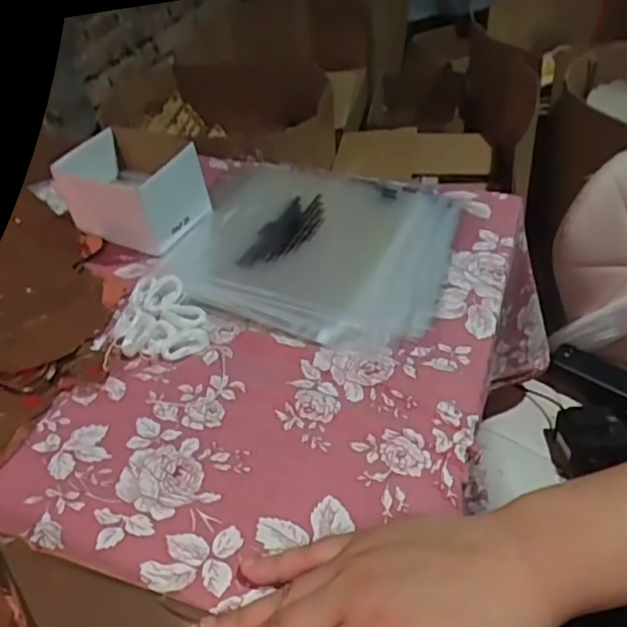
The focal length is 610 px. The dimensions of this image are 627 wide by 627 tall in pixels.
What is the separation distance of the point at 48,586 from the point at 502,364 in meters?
0.56

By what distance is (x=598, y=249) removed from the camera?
0.81m

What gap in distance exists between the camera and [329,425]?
0.44 metres

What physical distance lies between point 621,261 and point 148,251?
2.024ft

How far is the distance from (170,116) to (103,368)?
1.29 metres

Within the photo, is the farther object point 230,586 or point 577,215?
point 577,215

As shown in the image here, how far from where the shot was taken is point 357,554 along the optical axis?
0.33 meters

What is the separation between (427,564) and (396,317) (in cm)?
23.9

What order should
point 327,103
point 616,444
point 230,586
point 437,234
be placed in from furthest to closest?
point 327,103, point 616,444, point 437,234, point 230,586

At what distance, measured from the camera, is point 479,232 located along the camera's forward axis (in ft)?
1.97

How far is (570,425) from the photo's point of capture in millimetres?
777

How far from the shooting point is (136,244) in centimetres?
61.4

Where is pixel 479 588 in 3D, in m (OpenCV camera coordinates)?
(0.082, 0.136, 0.303)

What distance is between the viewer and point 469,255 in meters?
0.57

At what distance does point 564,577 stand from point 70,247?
52.5cm

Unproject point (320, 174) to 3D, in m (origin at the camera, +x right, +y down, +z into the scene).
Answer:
(0.007, -0.148, 0.654)

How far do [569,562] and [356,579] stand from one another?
0.11 meters

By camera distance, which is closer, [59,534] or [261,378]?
[59,534]

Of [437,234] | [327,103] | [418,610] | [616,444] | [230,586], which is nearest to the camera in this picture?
[418,610]

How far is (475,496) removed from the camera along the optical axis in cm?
44.0

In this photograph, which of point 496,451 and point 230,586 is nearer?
point 230,586

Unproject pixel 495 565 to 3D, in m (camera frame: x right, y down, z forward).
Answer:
(0.092, 0.127, 0.311)

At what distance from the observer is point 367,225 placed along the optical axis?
0.61 metres
